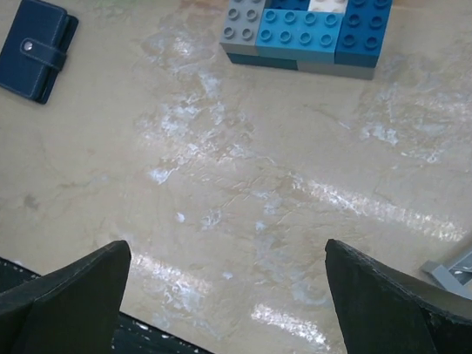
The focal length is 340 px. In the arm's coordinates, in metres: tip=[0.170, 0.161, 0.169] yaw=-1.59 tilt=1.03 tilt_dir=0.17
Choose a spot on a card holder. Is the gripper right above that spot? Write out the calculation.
Card holder: at (33, 56)
Where the gripper would land: (280, 250)
Error right in the picture ≈ -0.254 m
Error up in the picture ≈ 0.205 m
Picture right, in the arm's axes = (cos(yaw), sin(yaw)) = (cos(-1.59), sin(-1.59)) = (-0.019, -1.000)
Picture up, in the arm's axes = (-sin(yaw), cos(yaw)) = (1.000, -0.019)
Move = error right × picture right + error up × picture up = -0.254 × (-0.019, -1.000) + 0.205 × (1.000, -0.019) = (0.210, 0.250) m
New position = tip + move = (0.170, 0.161) + (0.210, 0.250) = (0.380, 0.411) m
Length of the move = √(0.210² + 0.250²) = 0.326 m
Lined up (within 0.02 m)? 0.326 ≥ 0.02, so no
